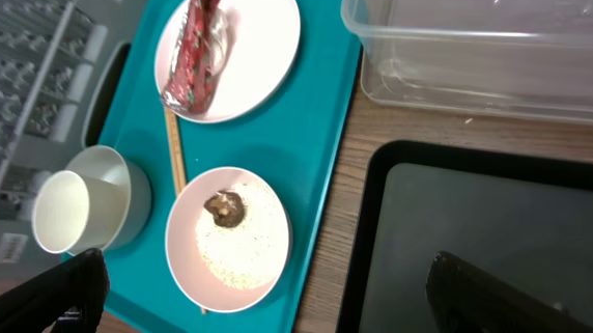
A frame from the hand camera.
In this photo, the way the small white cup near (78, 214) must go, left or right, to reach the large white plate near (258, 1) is right.
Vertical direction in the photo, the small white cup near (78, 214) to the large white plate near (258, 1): up.
